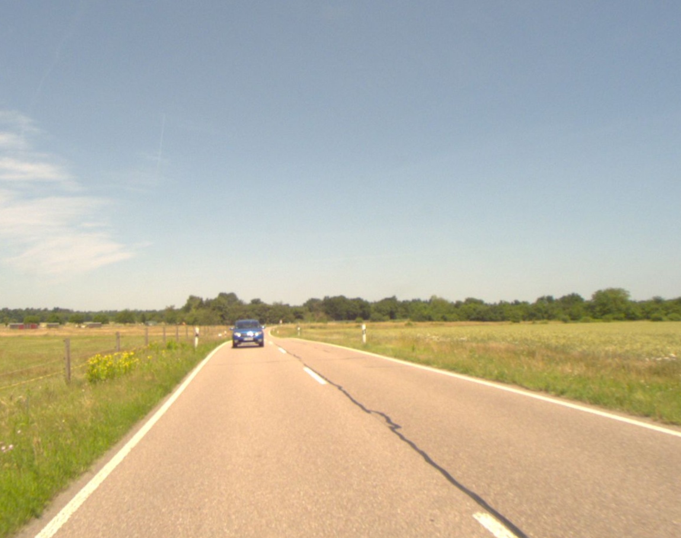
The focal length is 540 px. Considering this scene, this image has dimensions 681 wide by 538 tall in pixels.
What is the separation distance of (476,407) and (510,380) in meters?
2.91

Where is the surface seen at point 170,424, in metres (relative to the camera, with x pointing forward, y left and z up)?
(8.13, 2.72, -2.49)

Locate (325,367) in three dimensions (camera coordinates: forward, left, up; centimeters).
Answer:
(1668, 52, -309)

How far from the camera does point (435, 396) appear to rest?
1058 centimetres

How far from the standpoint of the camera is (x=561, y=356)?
22.3m

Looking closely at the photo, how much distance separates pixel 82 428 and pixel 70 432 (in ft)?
2.19

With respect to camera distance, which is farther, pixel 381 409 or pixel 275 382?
pixel 275 382

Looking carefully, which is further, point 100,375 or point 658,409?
point 100,375

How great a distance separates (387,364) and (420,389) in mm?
6190

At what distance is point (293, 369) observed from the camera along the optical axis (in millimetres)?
16336

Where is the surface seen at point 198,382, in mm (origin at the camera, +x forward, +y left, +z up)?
(13674, 3759, -2996)

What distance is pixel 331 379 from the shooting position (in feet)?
44.3

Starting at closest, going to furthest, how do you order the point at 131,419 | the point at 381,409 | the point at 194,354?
the point at 131,419, the point at 381,409, the point at 194,354

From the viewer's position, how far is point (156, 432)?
7.47 m

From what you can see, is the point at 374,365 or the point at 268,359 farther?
the point at 268,359

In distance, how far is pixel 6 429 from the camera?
7393 mm

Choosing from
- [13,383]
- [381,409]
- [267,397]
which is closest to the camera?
[381,409]

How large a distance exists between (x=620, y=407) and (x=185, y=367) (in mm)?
11668

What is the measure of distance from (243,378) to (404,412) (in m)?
6.53

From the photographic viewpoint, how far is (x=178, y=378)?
43.2ft

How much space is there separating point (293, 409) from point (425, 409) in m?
2.21

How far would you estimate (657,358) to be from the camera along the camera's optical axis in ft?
62.0

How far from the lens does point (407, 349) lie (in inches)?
887
